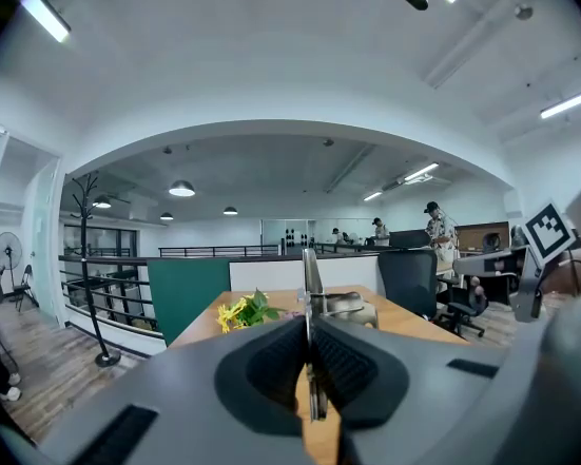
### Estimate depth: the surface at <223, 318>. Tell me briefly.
Around 0.45 meters.

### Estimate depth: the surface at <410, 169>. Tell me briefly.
Around 3.91 meters.

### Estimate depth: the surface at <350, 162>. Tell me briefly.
Around 4.03 meters.

